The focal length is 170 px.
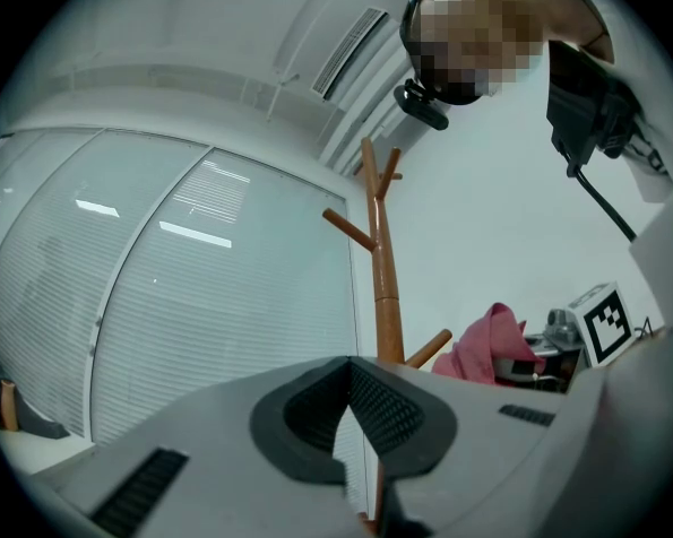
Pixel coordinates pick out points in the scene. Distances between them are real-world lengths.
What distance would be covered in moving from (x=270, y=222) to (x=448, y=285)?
0.910m

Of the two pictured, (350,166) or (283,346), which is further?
(350,166)

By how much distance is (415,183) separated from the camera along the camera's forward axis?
1027 mm

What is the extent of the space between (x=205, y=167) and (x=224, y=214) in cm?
34.0

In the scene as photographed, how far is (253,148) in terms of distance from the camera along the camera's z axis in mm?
956

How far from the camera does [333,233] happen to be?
101.7 cm

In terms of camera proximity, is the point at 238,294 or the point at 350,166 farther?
the point at 350,166

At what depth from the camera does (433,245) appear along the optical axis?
823 mm

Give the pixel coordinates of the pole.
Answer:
(384, 281)

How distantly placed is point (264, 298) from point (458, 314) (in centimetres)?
82.1

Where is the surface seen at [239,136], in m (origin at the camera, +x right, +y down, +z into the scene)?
(-0.680, -0.917, 0.932)

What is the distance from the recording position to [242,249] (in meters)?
0.678

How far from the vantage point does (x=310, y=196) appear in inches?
41.27

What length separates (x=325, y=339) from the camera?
70.2 centimetres

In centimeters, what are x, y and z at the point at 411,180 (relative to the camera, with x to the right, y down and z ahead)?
(52.0, -63.5, 107.0)

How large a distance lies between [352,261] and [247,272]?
1.856ft

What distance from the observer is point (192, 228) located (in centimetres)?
58.4

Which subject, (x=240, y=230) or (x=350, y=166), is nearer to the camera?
(x=240, y=230)
